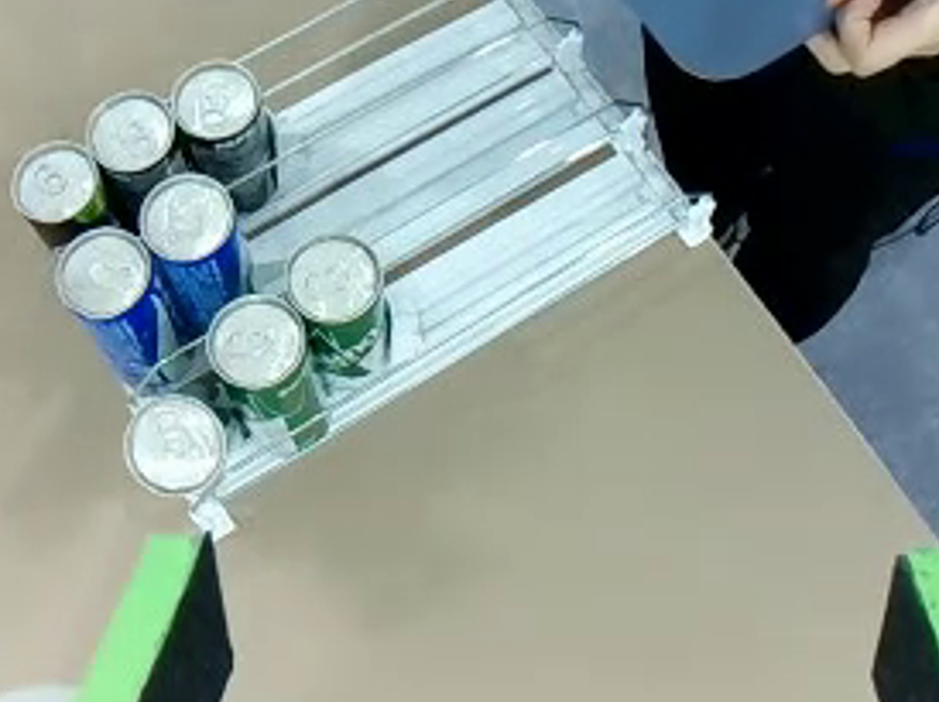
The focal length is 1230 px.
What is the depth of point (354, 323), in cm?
64.2
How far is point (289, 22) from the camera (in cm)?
86.3
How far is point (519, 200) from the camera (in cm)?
81.6
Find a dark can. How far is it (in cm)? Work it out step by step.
Pixel: (227, 128)
Edges: (186, 153), (273, 121)
Span in pixels = √((273 - 186)² + (153 - 121)²) = 93 px
Physical span ≈ 5.4 cm
Distance = focal length × physical span / span in pixels = 1230 × 5.4 / 93 = 71.4 cm
